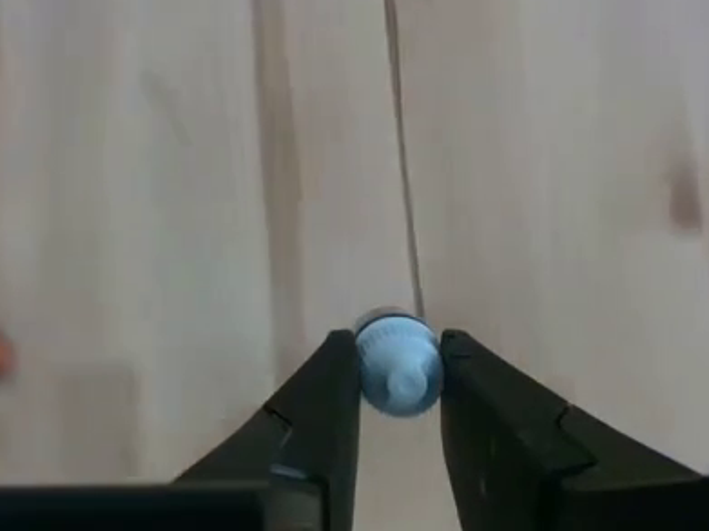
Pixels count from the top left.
Looking at this photo, what's the depth of point 48,374?
A. 12 cm B. 4 cm C. 7 cm D. 19 cm
D

How far does point 706,493 lie from the point of view of this shot?
A. 4 cm B. 2 cm
A

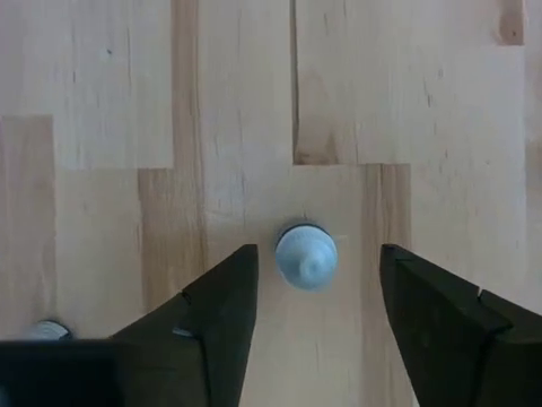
Looking at this photo, what's the depth of point 429,370?
A. 14 cm B. 8 cm
B

How far does point 71,226 lie from the point of view of this shot?
A. 7 cm B. 14 cm C. 3 cm
B

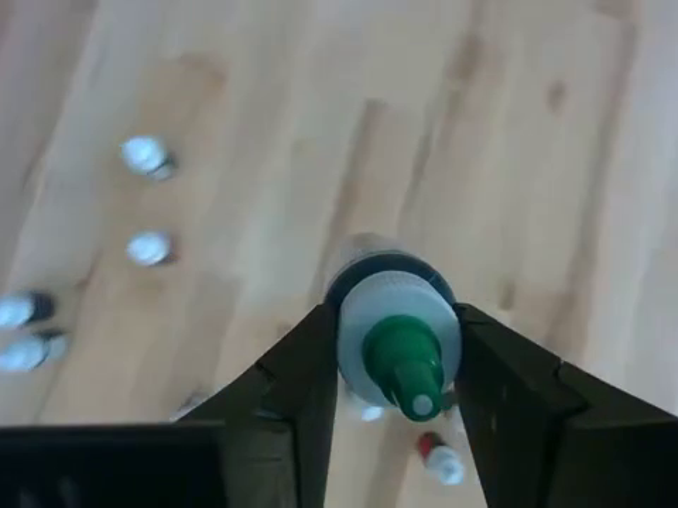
Looking at this photo, what's the depth of point 120,154?
A. 20 cm B. 42 cm C. 29 cm
C

How far does point 206,408 lie from the point of view of this shot?
A. 26 cm B. 52 cm C. 6 cm D. 13 cm
C

